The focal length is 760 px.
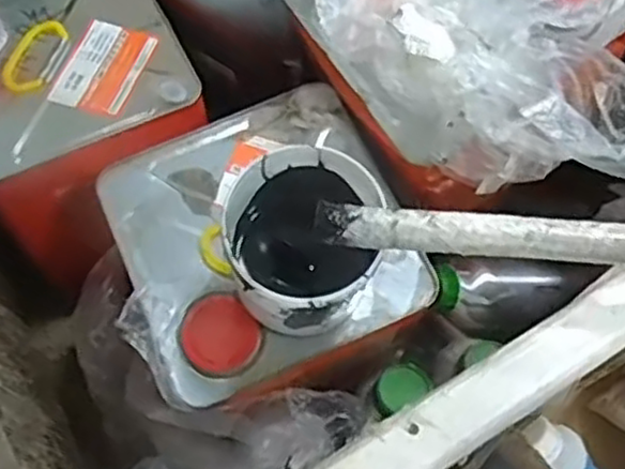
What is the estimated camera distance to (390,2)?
1.988 feet

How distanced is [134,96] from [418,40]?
313 millimetres

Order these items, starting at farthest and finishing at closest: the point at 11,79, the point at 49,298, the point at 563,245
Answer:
the point at 49,298
the point at 11,79
the point at 563,245

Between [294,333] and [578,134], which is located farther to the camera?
[294,333]

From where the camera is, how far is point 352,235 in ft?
1.625

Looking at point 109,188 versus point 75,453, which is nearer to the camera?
point 109,188

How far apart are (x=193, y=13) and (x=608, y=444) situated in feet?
2.475

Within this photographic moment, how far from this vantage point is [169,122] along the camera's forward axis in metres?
0.731

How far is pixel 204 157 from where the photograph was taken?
688 mm

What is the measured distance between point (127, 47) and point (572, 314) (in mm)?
507

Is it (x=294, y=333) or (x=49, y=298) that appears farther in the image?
(x=49, y=298)

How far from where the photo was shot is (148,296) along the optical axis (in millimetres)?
636

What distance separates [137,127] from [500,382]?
41.9 centimetres

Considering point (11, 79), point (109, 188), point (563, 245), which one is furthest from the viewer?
point (11, 79)

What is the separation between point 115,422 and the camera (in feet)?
2.656

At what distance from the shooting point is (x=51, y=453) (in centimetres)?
73.9

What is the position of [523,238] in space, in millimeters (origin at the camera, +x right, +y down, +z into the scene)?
(135, 2, 485)

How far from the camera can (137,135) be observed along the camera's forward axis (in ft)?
2.411

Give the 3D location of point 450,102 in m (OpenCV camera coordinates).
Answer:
(0.106, -0.102, 0.583)

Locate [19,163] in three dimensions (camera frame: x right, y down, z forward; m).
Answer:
(-0.273, -0.066, 0.702)

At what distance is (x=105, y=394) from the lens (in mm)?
787

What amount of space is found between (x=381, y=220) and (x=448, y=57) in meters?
0.149

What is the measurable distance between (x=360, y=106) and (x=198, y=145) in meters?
0.151
